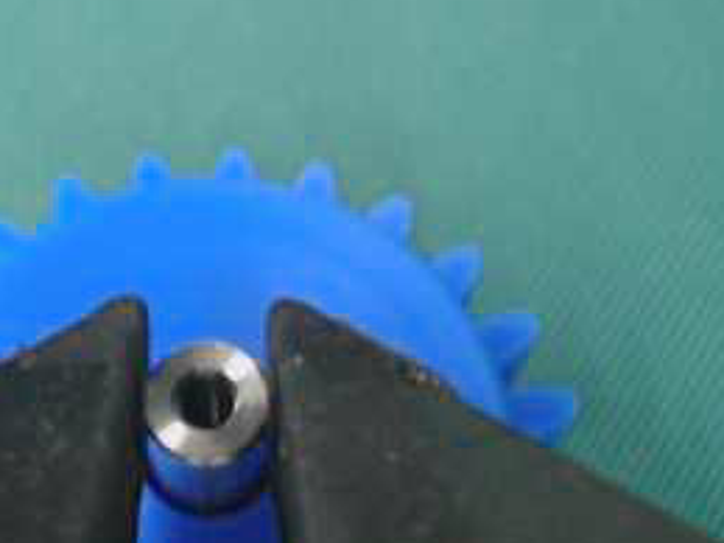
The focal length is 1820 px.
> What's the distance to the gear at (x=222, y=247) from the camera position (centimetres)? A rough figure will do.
18
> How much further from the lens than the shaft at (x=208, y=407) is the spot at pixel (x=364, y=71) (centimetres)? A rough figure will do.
9
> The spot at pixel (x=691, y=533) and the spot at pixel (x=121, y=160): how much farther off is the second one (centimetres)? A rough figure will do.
13
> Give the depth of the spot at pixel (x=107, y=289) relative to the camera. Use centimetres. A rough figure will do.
18
